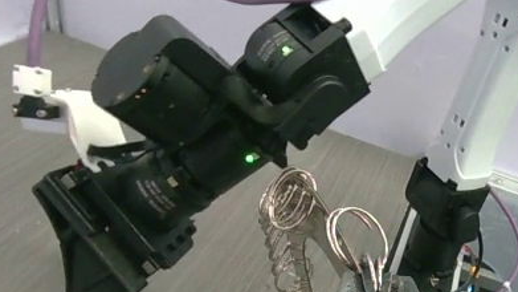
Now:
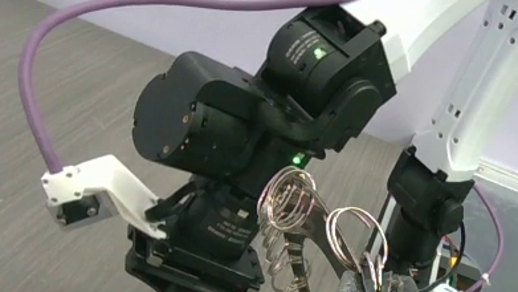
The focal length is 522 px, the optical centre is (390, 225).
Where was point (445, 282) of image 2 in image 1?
[467, 290]
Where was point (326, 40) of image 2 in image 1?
moved
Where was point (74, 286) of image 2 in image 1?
out of view
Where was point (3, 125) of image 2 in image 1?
[40, 152]
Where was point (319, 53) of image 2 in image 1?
moved
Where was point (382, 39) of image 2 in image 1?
moved
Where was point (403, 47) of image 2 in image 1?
moved
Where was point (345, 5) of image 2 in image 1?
moved
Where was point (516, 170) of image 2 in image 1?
out of view
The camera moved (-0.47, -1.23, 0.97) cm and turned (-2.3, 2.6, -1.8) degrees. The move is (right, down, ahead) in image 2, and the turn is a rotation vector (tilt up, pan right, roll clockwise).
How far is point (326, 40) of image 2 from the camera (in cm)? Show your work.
In image 1: it moved, so can't triangulate
Depth by eye ≈ 34.0 cm
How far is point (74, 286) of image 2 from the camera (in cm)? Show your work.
In image 1: out of view, so can't triangulate
Depth by eye ≈ 48.6 cm
